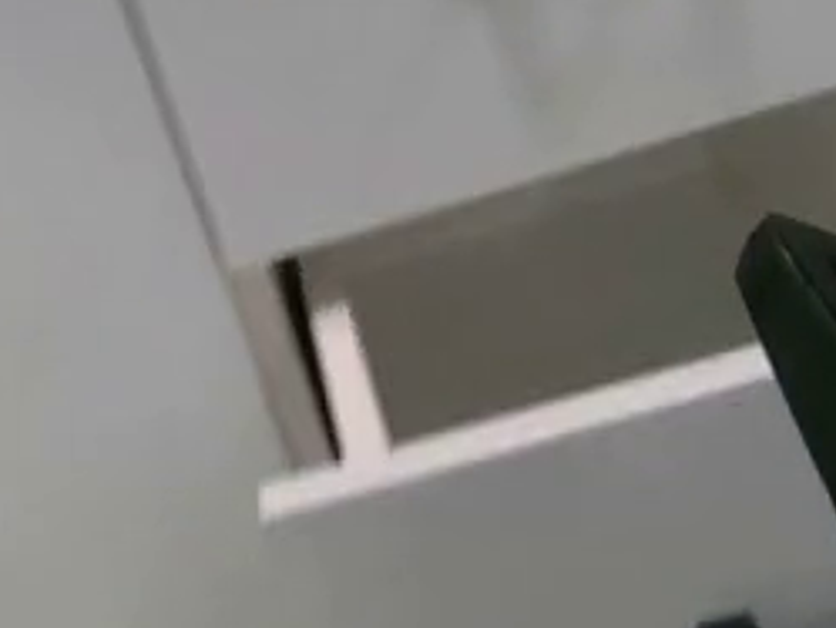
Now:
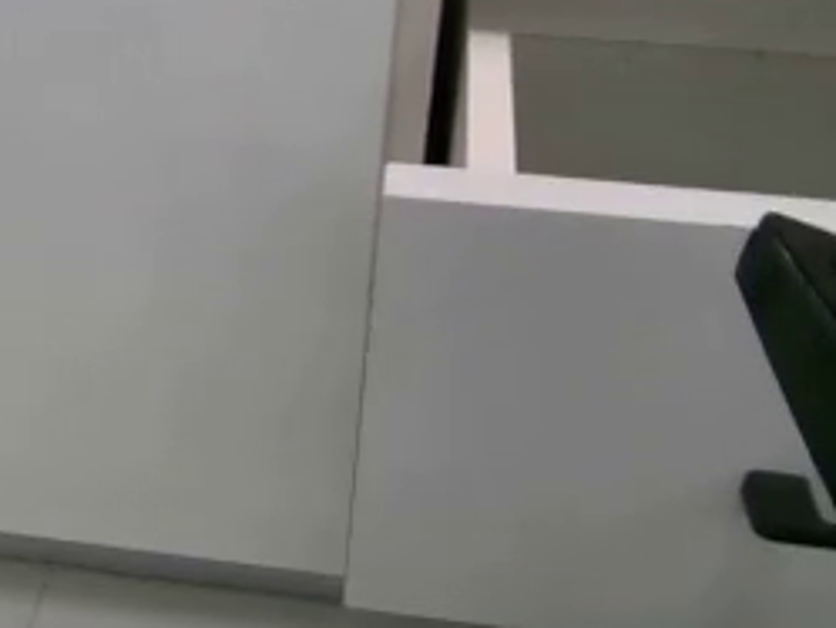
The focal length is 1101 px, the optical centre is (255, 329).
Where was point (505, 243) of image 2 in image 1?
[382, 516]
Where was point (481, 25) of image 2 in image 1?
[321, 306]
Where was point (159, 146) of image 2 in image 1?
[78, 507]
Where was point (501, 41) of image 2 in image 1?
[342, 314]
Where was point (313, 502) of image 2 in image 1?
out of view
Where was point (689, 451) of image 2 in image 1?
out of view
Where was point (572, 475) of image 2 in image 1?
out of view
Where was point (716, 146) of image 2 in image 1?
[577, 309]
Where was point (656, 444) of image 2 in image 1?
out of view
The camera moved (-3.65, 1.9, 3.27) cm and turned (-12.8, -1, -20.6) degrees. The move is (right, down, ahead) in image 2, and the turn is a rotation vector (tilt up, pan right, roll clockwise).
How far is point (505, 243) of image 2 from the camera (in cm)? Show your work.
In image 1: (382, 516)
Lens distortion: small
Without the rotation = (382, 516) rotated by (12.8, 1, 20.6) degrees = (369, 309)
Shift in x = 369 − 505 = -136 px
Pixels from centre = 369 − 255 = 114 px
Depth = (focal length × move right − pixels from centre × move ahead) / shift = (1101 × (-3.65) − 114 × 3.27) / (-136) = (-4018.65 − 372.78) / (-136) = -4391.43 / (-136) = 32.3 cm
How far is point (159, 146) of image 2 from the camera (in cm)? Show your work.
In image 1: (78, 507)
Lens distortion: small
Without the rotation = (78, 507) rotated by (12.8, 1, 20.6) degrees = (91, 195)
Shift in x = 91 − 159 = -68 px
Pixels from centre = 91 − 255 = -164 px
Depth = (focal length × move right − pixels from centre × move ahead) / shift = (1101 × (-3.65) − (-164) × 3.27) / (-68) = (-4018.65 − (-536.28)) / (-68) = -3482.37 / (-68) = 51.2 cm
